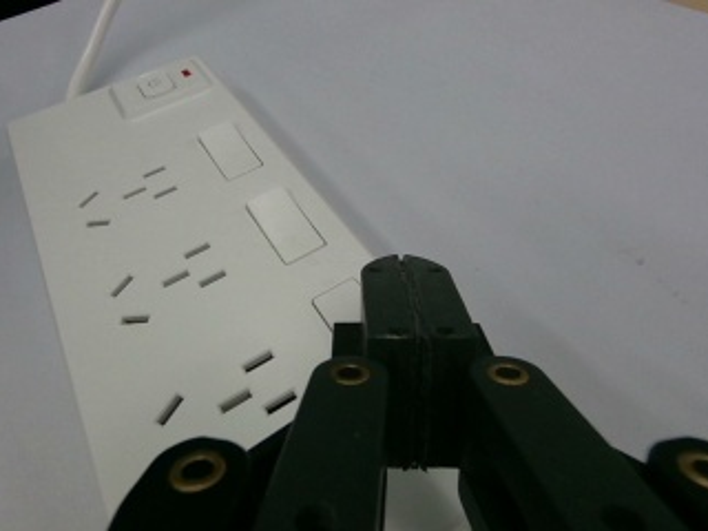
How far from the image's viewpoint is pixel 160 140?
17.9cm

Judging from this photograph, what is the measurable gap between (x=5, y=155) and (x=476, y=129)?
216 millimetres

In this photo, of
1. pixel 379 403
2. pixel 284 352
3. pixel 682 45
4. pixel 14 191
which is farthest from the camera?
pixel 682 45

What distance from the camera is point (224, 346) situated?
12.3 cm

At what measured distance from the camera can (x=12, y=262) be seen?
0.596 feet

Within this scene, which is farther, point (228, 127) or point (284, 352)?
point (228, 127)

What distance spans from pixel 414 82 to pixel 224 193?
12.2cm

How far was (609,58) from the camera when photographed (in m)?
0.231

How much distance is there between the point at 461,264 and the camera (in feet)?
0.535

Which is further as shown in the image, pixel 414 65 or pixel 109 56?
pixel 109 56

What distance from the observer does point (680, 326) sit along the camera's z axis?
142 mm

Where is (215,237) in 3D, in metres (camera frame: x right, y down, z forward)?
(-0.042, -0.008, 0.146)

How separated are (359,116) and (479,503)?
0.184 metres

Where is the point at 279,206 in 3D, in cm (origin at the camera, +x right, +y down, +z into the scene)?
(-2.3, -1.8, 15.0)

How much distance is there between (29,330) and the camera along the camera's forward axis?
0.161 metres

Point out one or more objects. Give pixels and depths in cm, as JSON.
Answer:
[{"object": "strip", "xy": [169, 275], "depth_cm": 13.9}]

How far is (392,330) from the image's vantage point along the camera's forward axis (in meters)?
0.078

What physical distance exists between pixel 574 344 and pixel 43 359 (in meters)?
0.165
